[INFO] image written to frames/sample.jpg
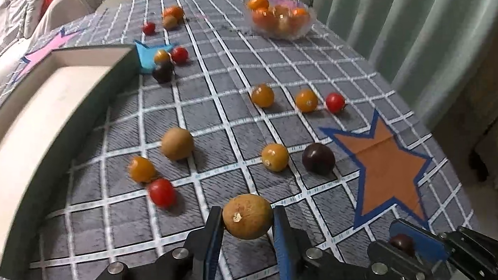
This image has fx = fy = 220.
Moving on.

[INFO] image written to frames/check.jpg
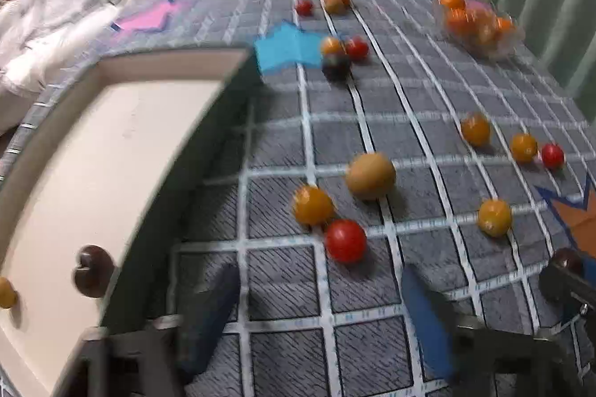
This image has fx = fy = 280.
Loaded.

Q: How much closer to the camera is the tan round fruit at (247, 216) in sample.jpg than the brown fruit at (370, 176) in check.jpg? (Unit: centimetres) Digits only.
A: 3.2
